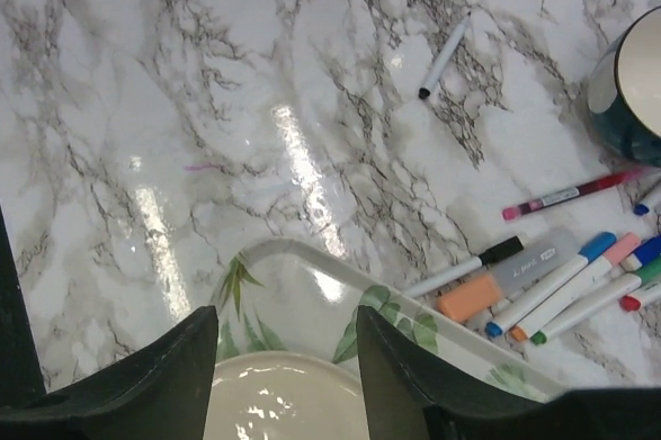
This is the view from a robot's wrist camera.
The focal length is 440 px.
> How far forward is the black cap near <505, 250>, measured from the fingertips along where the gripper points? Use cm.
13.7
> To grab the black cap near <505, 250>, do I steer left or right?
right
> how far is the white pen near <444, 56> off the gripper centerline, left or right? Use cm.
right by 12.5
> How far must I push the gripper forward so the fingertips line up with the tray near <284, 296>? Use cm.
11.5
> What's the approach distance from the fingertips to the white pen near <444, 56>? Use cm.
28.1
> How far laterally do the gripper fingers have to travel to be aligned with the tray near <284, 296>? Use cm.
left by 0.8
